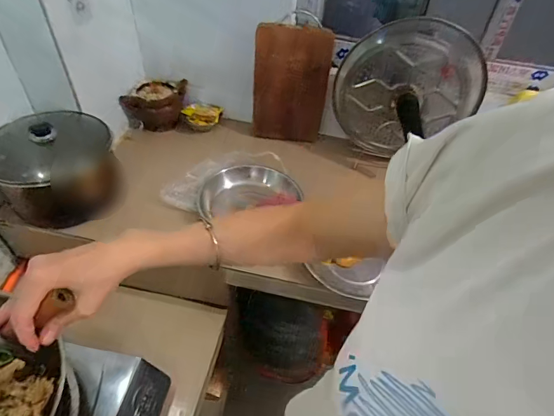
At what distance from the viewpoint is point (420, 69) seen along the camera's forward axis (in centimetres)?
81.2

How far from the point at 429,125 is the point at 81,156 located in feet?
2.578

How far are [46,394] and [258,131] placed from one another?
738 mm

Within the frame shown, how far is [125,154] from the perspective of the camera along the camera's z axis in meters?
0.996

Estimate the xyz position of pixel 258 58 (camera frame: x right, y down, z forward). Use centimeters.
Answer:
(-4.3, -35.9, 90.3)

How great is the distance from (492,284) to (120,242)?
336 mm

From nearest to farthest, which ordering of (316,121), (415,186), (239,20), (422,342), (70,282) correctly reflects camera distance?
(422,342), (415,186), (70,282), (239,20), (316,121)

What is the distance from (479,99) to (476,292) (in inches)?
32.58

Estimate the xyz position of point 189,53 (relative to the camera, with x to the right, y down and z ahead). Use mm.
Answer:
(-227, -400, 978)

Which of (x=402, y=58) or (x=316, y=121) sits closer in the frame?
(x=402, y=58)

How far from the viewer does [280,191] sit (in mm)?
843

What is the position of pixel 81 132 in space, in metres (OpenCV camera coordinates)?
(-0.407, -0.157, 0.784)

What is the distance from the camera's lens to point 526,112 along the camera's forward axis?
0.213 m

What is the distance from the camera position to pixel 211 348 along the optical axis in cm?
83.2

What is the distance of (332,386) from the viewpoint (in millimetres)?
446

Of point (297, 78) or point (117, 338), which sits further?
point (297, 78)

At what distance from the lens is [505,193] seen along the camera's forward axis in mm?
200

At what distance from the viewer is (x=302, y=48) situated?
34.57 inches

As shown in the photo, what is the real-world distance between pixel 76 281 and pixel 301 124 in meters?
0.785

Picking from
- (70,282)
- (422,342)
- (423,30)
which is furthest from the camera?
(423,30)

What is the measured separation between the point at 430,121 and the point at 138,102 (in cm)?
71.6

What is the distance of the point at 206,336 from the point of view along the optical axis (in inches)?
32.68
